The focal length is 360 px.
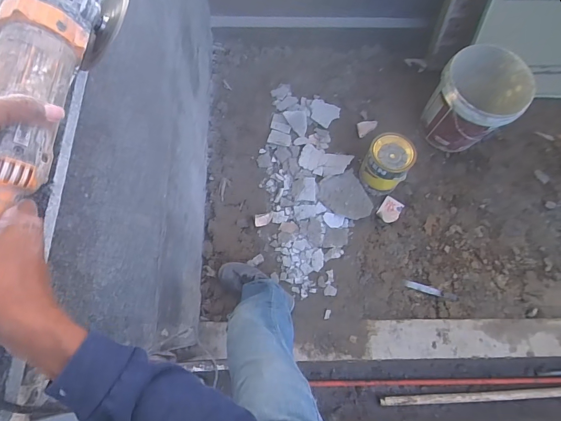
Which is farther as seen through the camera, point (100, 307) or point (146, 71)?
point (146, 71)

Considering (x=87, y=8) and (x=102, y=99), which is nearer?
(x=87, y=8)

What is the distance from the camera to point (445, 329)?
1.234m

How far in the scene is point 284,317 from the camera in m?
0.878

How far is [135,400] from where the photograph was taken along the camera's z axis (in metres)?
0.280

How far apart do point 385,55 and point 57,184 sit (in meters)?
1.430

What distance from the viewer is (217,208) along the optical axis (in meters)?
1.350

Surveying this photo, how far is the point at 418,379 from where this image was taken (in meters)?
1.375

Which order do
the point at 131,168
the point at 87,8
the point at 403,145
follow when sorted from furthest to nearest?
the point at 403,145
the point at 131,168
the point at 87,8

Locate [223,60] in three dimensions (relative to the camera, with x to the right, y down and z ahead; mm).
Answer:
(-243, -637, 1498)

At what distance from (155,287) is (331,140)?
936 mm

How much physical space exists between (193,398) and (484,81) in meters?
1.375

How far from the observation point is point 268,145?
141.0cm

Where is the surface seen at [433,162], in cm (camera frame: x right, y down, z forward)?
(59.0, -18.8, 138.4)

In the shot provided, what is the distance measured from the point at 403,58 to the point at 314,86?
0.372 meters

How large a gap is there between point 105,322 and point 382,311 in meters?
0.969

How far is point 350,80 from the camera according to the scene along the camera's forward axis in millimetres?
1477

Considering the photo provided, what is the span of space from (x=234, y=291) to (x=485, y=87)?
3.738ft

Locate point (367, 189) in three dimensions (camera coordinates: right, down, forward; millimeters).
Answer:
(334, -82, 1370)

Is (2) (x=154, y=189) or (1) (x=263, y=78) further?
(1) (x=263, y=78)

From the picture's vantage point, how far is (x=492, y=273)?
1.254 m

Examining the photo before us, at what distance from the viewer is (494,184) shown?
132.8 cm

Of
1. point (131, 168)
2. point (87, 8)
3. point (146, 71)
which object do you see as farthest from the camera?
point (146, 71)
